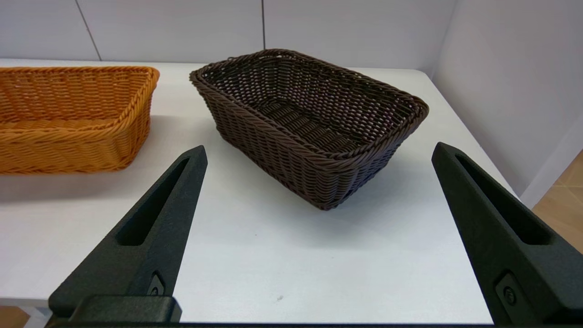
I'd like the distance from the camera to the orange basket. A rough figure will do. Use a full sentence. Answer NOT_FOUND if you can't see it.
The distance between the lens and the orange basket is 491 mm.
Locate the dark brown basket and estimate the distance from the camera (millimetres). Answer NOT_FOUND if you can't see it.
column 310, row 123, 478 mm
Seen from the camera, which is farther off, point column 478, row 42 or point column 150, row 24? Use a full sentence.
Checking point column 478, row 42 against point column 150, row 24, the farther from the camera turns out to be point column 150, row 24.
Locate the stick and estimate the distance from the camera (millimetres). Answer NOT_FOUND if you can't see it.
NOT_FOUND
Find the real distance, not the image one, between point column 137, row 292 and point column 151, row 167. A rough figure will do. Use a full sentence.
Between point column 137, row 292 and point column 151, row 167, the distance is 371 mm.
